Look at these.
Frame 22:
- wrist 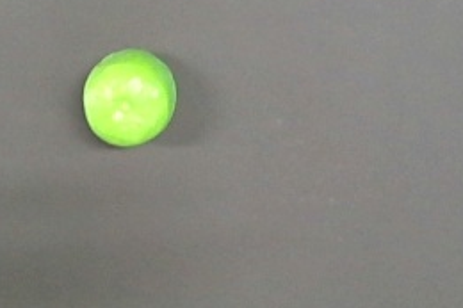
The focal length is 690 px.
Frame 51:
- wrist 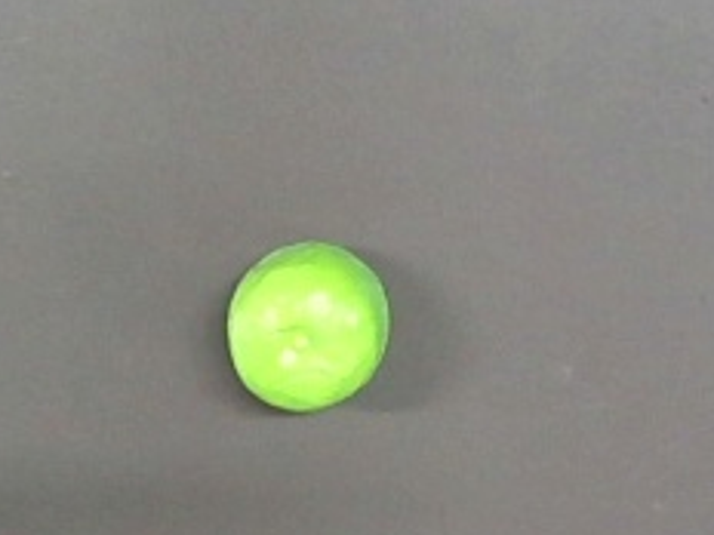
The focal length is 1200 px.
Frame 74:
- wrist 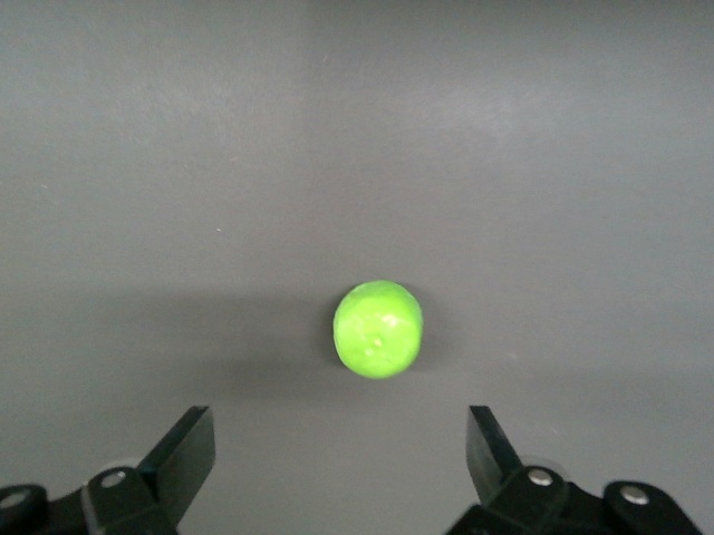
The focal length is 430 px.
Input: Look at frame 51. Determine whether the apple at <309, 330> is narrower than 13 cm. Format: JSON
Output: {"value": true}
